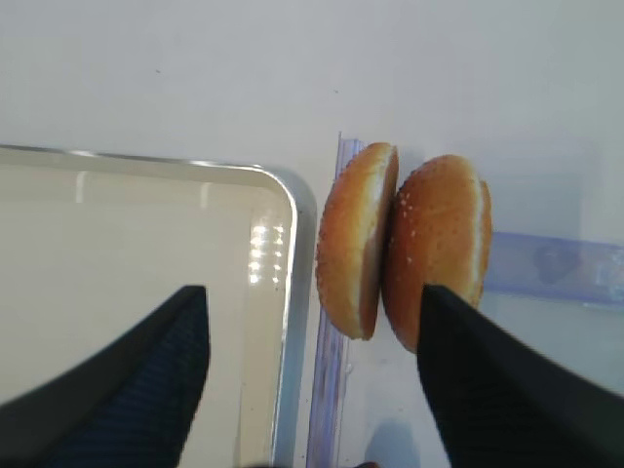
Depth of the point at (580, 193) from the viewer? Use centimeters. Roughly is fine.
27
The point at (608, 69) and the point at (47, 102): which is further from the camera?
point at (47, 102)
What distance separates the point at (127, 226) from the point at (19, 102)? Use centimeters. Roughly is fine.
11
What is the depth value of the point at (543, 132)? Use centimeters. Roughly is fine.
27
